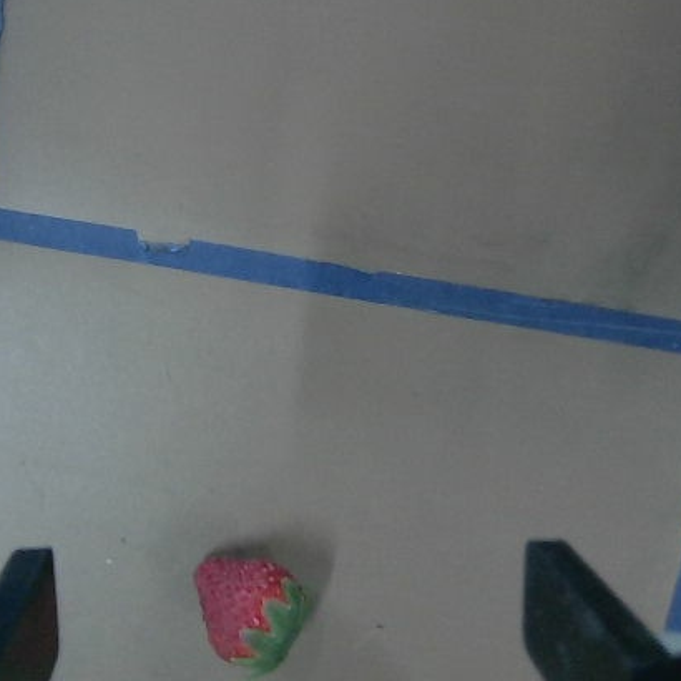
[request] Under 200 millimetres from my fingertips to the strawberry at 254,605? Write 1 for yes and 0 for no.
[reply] 1
